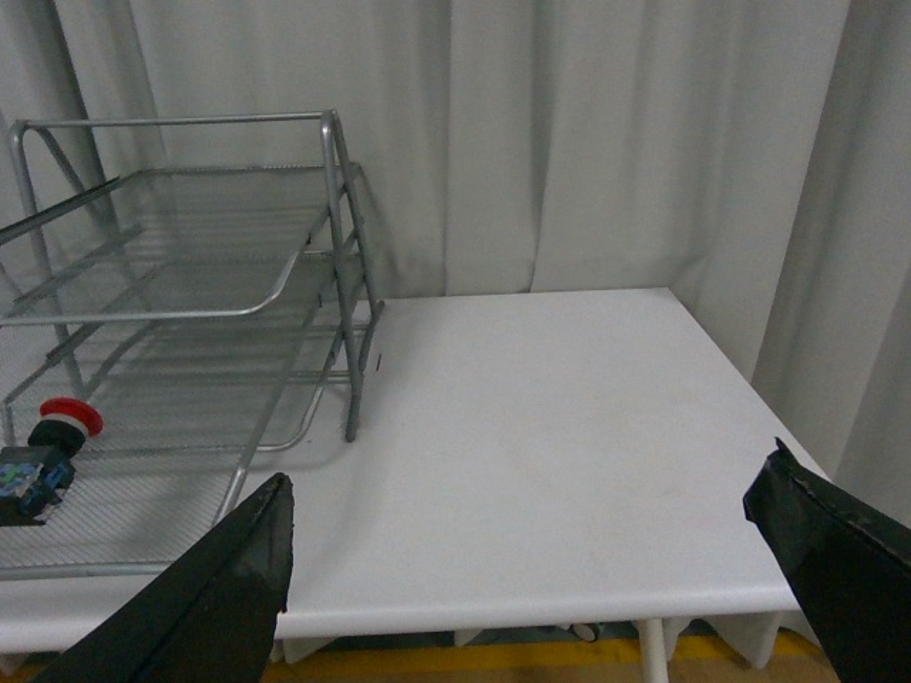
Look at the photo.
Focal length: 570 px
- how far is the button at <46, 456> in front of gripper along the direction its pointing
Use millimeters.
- About 225 mm along the axis.
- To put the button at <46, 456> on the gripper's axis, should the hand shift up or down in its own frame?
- Move down.
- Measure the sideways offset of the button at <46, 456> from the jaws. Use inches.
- Approximately 11.6 in to the left.
